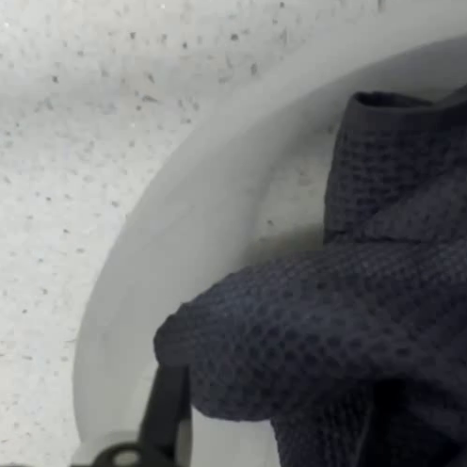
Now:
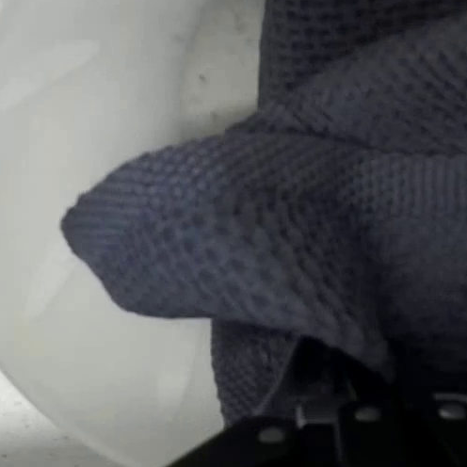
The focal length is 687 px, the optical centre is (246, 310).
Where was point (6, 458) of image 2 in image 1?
out of view
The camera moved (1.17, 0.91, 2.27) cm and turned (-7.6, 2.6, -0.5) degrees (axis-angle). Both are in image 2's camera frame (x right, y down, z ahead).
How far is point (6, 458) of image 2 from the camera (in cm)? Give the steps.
Match in image 1: out of view, so can't triangulate
Estimated depth ~ 35.2 cm
